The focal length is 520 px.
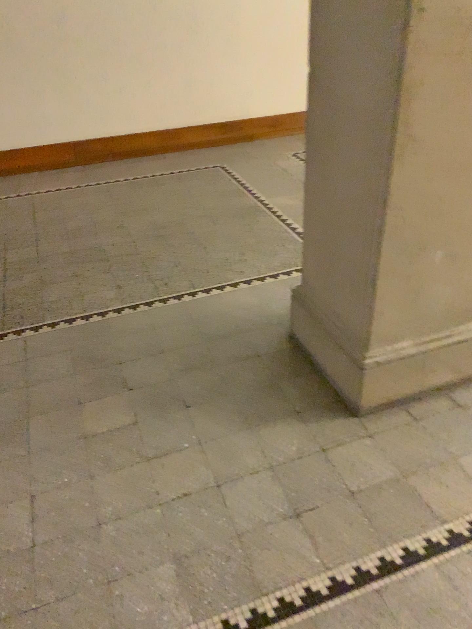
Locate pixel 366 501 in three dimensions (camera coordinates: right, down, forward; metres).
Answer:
(0.43, 0.63, 1.69)

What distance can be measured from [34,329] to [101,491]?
3.74 feet

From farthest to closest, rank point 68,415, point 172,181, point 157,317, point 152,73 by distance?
point 152,73 > point 172,181 > point 157,317 > point 68,415

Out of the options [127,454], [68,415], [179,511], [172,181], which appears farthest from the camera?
[172,181]

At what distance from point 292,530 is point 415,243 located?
0.98 m

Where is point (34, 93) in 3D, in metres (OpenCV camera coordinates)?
(-1.75, -1.87, 4.53)

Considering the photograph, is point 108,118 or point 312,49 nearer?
point 312,49

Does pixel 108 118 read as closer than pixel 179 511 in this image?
No

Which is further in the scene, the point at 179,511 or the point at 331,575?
the point at 179,511

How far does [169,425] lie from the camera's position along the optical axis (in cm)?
201

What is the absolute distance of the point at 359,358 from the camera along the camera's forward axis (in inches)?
75.7

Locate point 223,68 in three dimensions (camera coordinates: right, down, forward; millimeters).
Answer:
(-108, -2285, 4980)

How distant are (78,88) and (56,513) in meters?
4.01

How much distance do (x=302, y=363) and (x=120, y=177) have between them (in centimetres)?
296

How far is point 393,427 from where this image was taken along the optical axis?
6.41 ft

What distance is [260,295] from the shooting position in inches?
111

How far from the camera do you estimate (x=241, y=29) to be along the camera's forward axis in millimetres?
4906

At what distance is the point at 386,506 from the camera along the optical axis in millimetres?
1671

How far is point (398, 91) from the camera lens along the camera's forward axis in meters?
1.40

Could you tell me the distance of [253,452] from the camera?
1.88m

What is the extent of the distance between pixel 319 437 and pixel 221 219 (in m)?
2.14

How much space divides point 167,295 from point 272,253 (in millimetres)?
767

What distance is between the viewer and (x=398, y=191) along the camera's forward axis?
1545mm
